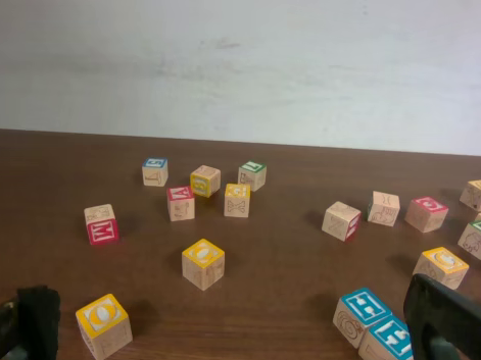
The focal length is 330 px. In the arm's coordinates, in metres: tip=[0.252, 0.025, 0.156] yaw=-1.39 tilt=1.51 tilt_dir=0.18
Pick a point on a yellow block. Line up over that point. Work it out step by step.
Yellow block: pixel (104, 325)
Where the gripper would land: below the picture
Gap right in the picture: about -0.082 m
Gap up in the picture: about 0.099 m
Picture right, in the arm's axes = (cos(yaw), sin(yaw)) = (cos(-1.39), sin(-1.39)) = (0.180, -0.984)
Picture up, in the arm's axes = (-sin(yaw), cos(yaw)) = (0.984, 0.180)
Move = gap right * picture right + gap up * picture up = -0.082 * (0.180, -0.984) + 0.099 * (0.984, 0.180) = (0.083, 0.099) m
Goal = tip + move = (0.252, 0.025) + (0.083, 0.099) = (0.335, 0.124) m
Length of the move = sqrt(0.083^2 + 0.099^2) = 0.129 m
Lined up before moving (within 0.02 m)? 0.129 >= 0.02, so no
